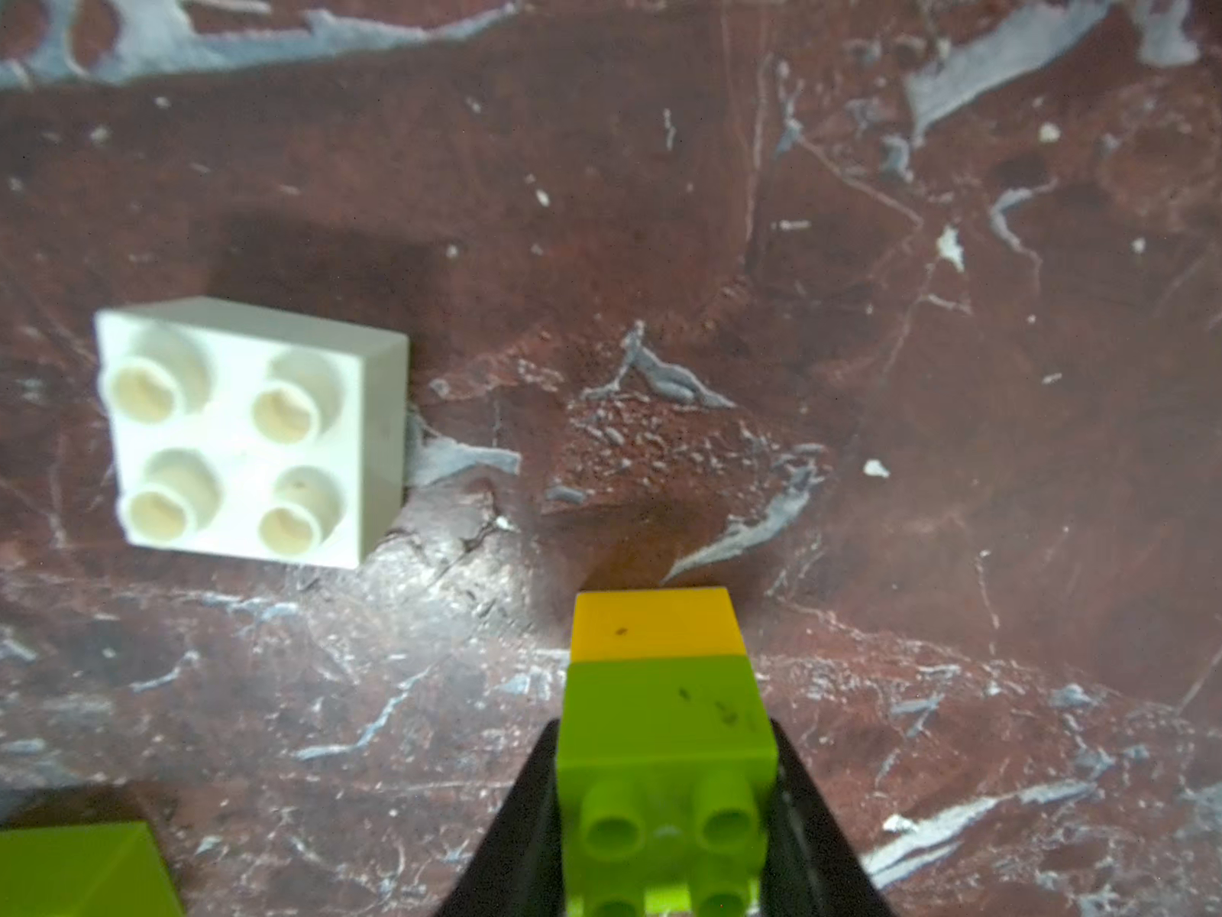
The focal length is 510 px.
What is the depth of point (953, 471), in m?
0.107
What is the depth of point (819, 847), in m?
0.065
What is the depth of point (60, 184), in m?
0.076
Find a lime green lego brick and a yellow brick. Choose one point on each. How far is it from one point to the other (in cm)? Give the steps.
Lime green lego brick: pixel (88, 870), depth ≈ 10.7 cm
Yellow brick: pixel (653, 622), depth ≈ 9.5 cm
Offset in the image plane ≈ 12.9 cm
Depth offset = 10.7 - 9.5 = 1.2 cm
Straight-line distance = sqrt(offset in the image plane^2 + depth offset^2) = sqrt(12.9^2 + 1.2^2) = 13.0 cm
